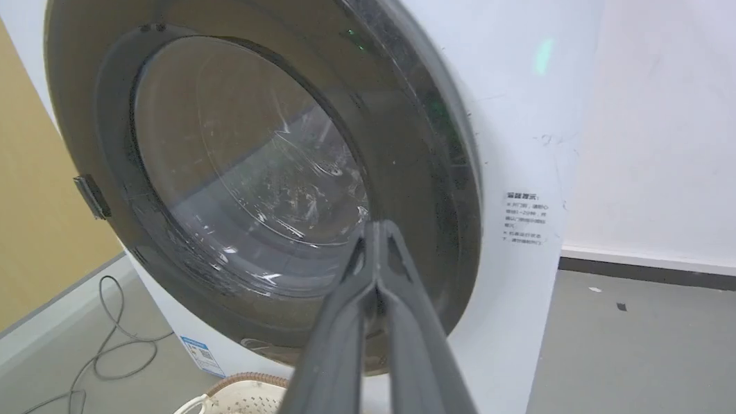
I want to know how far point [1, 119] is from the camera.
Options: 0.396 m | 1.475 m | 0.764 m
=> 0.764 m
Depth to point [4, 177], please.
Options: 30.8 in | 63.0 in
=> 30.8 in
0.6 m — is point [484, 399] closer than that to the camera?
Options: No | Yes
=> Yes
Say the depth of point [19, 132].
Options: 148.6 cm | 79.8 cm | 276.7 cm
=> 79.8 cm
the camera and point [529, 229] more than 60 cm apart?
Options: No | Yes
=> No
